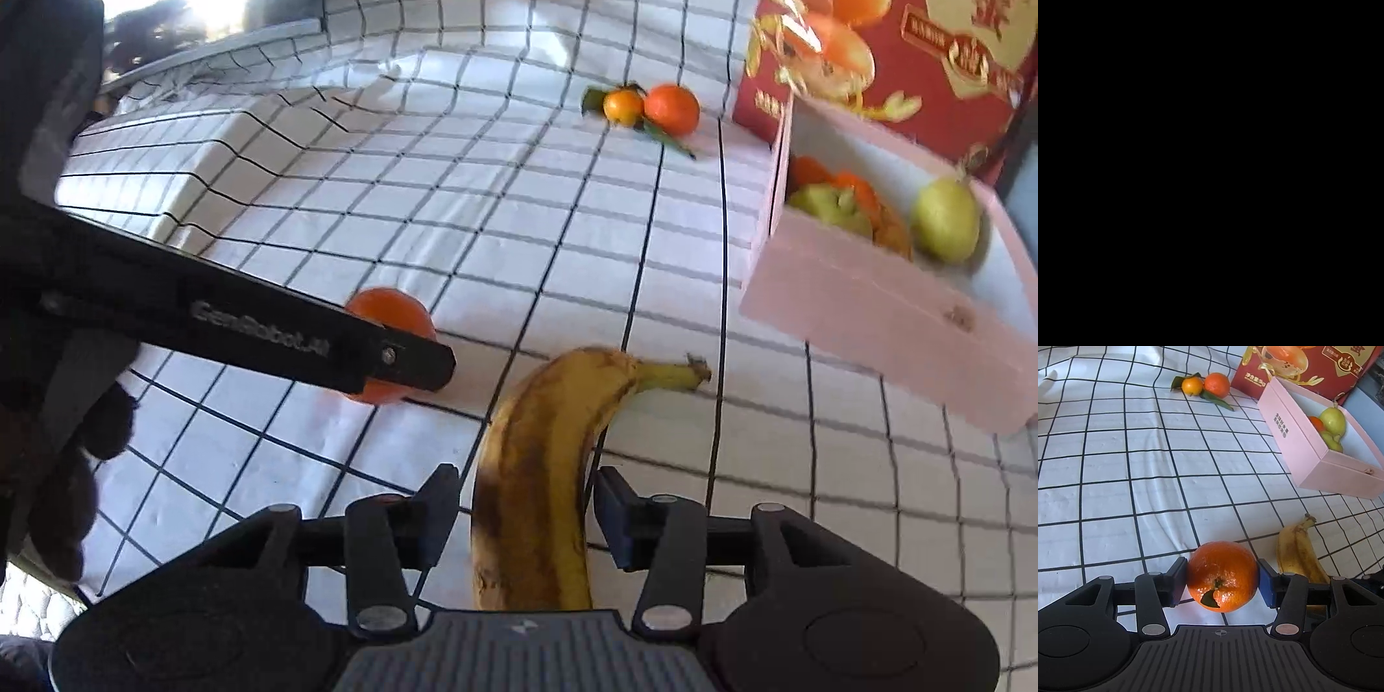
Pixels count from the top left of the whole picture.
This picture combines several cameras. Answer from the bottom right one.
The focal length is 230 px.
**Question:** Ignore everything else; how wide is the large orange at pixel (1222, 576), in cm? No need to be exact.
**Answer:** Somewhere near 4 centimetres.

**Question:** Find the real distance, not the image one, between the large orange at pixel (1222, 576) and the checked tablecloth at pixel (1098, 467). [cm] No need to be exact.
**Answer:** Straight line: 16 centimetres.

